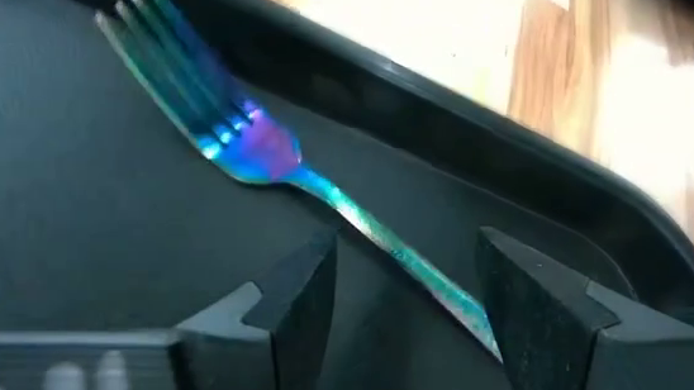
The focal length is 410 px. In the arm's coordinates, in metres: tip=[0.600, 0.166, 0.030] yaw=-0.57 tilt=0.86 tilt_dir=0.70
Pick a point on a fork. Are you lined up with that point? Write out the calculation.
Fork: at (264, 153)
Spot straight below the gripper: (378, 270)
Error right in the picture ≈ -0.040 m
Error up in the picture ≈ 0.031 m
Picture right, in the arm's axes = (cos(yaw), sin(yaw)) = (cos(-0.57), sin(-0.57)) = (0.842, -0.540)
Picture up, in the arm's axes = (-sin(yaw), cos(yaw)) = (0.540, 0.842)
Move = error right × picture right + error up × picture up = -0.040 × (0.842, -0.540) + 0.031 × (0.540, 0.842) = (-0.017, 0.048) m
Goal = tip + move = (0.600, 0.166) + (-0.017, 0.048) = (0.583, 0.214) m
Length of the move = √((-0.017)² + 0.048²) = 0.051 m
Lined up (within 0.02 m)? 0.051 ≥ 0.02, so no
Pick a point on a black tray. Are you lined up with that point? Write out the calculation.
Black tray: at (80, 212)
Spot straight below the gripper: (378, 270)
Error right in the picture ≈ -0.085 m
Error up in the picture ≈ 0.008 m
Picture right, in the arm's axes = (cos(yaw), sin(yaw)) = (cos(-0.57), sin(-0.57)) = (0.842, -0.540)
Picture up, in the arm's axes = (-sin(yaw), cos(yaw)) = (0.540, 0.842)
Move = error right × picture right + error up × picture up = -0.085 × (0.842, -0.540) + 0.008 × (0.540, 0.842) = (-0.067, 0.053) m
Goal = tip + move = (0.600, 0.166) + (-0.067, 0.053) = (0.533, 0.219) m
Length of the move = √((-0.067)² + 0.053²) = 0.085 m
Lined up (within 0.02 m)? 0.085 ≥ 0.02, so no
